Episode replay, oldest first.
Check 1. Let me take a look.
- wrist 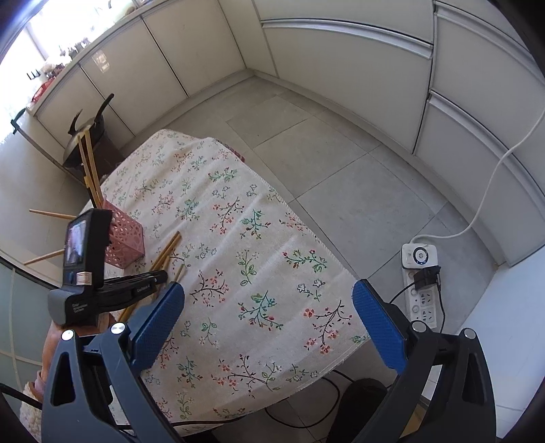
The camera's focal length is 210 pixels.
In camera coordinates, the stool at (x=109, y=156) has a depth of 80 centimetres.
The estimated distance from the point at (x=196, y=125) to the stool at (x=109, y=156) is 50 centimetres.
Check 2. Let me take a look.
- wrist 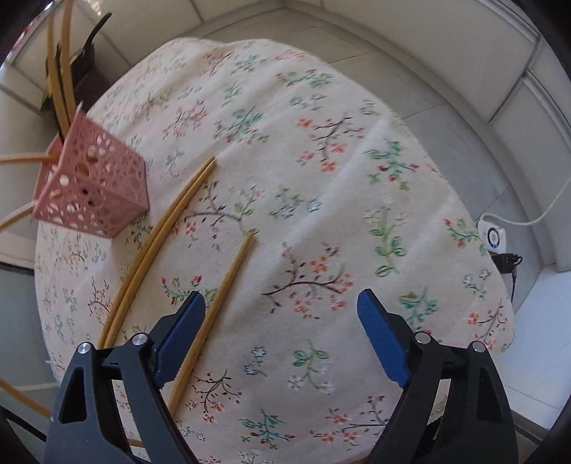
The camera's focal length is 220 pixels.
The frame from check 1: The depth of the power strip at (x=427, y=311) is 34 centimetres.
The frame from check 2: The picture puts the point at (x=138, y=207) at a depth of 16 centimetres.
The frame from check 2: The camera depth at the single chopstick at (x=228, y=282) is 14 centimetres.
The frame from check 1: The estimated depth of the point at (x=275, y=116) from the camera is 83 centimetres.
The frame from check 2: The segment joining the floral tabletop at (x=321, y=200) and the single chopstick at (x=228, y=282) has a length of 8 centimetres.
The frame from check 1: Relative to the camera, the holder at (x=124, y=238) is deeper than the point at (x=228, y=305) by 4 centimetres.
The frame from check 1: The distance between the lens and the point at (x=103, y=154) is 76 centimetres.
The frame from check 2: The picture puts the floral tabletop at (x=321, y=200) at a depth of 15 centimetres.
